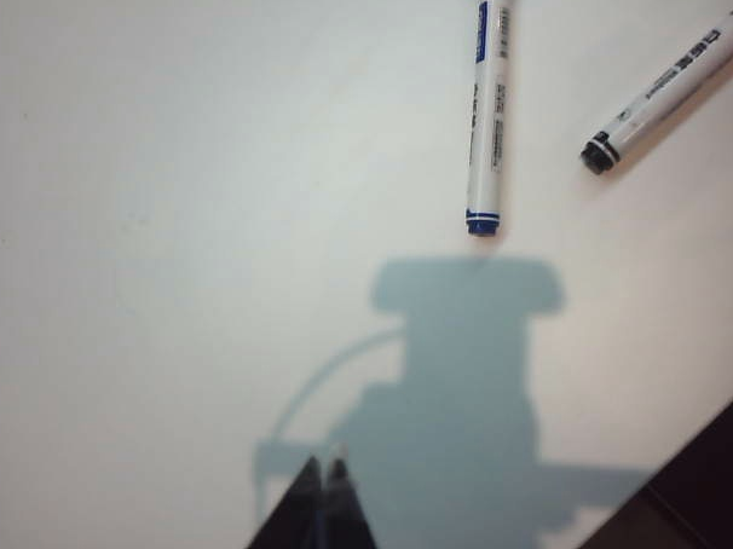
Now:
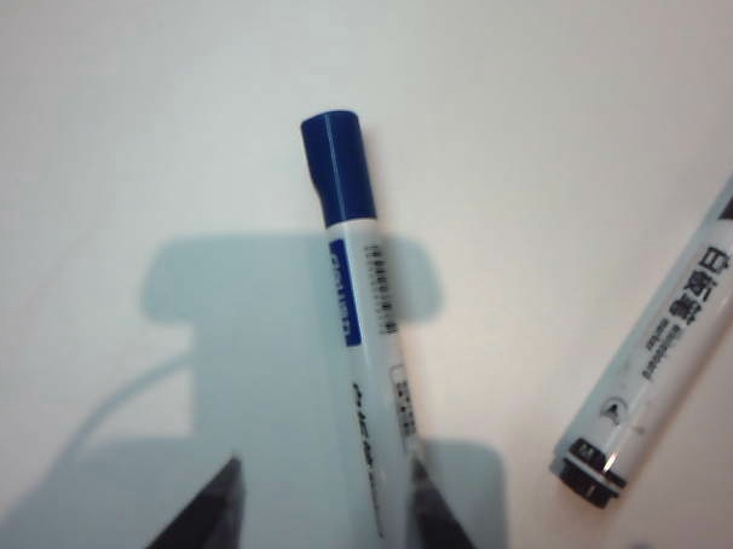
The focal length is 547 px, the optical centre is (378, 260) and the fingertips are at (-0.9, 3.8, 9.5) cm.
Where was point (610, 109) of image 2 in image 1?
out of view
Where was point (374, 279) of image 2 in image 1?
[499, 26]
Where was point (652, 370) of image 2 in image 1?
[652, 94]
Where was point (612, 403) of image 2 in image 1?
[623, 111]
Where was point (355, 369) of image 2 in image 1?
[477, 74]
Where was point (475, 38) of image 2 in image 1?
out of view
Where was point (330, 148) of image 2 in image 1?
out of view
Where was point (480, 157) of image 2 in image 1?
out of view
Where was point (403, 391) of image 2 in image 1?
[501, 89]
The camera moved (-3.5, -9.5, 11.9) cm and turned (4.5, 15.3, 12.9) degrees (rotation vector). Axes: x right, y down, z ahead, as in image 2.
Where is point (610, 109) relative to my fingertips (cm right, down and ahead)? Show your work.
In image 1: out of view, so can't triangulate
Depth ≈ 16.0 cm
Right of the camera = (x - centre x) * depth / focal length = (610 - 378) * 16.0 / 547 = 6.8 cm
Down from the camera = (y - centre y) * depth / focal length = (109 - 260) * 16.0 / 547 = -4.4 cm
Offset = (right, down, depth) - fingertips = (6.8, -4.4, 16.0) - (-0.9, 3.8, 9.5) = (7.7, -8.2, 6.5) cm
Would the fingertips close on that exact spot? no
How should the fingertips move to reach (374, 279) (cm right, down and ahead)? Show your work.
In image 1: (499, 26)
Lens distortion: small
With the camera's turn undone = (499, 26) rotated by (-4.5, -15.3, -12.9) degrees = (303, 73)
Parallax in y = 73 - 279 = -206 px
Pixels from centre = 73 - 260 = -187 px
Depth = (focal length * move down - pixels from centre * move ahead) / parallax = (547 * (-9.5) - (-187) * 11.9) / (-206) = (-5196.5 - (-2225.3)) / (-206) = -2971.2 / (-206) = 14.4 cm
Right of the camera = (x - centre x) * depth / focal length = (374 - 378) * 14.4 / 547 = -0.1 cm
Down from the camera = (y - centre y) * depth / focal length = (279 - 260) * 14.4 / 547 = 0.5 cm
Offset = (right, down, depth) - fingertips = (-0.1, 0.5, 14.4) - (-0.9, 3.8, 9.5) = (0.8, -3.3, 4.9) cm
Would the fingertips close on that exact spot? no
